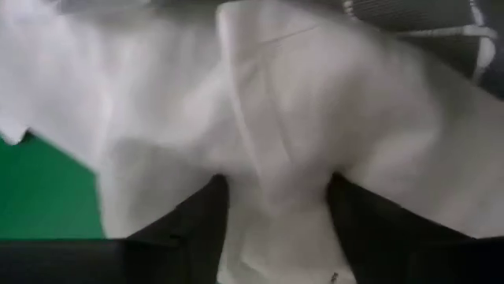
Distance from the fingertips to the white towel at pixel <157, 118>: 5.7 centimetres.
